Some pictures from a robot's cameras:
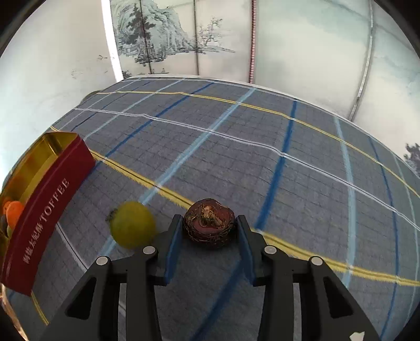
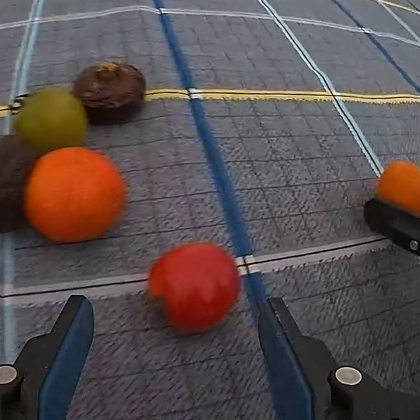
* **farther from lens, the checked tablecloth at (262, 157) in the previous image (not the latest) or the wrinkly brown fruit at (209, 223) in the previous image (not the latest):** the checked tablecloth
